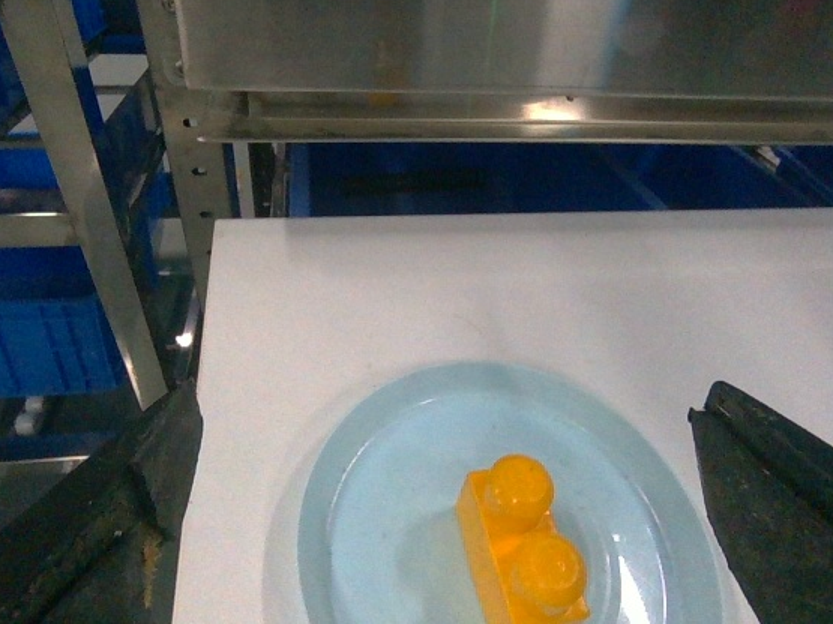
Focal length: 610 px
Quick one: fingertip distance to the orange-yellow block seen at [529, 560]?
1) 21.8 cm 2) 14.5 cm
=> 2
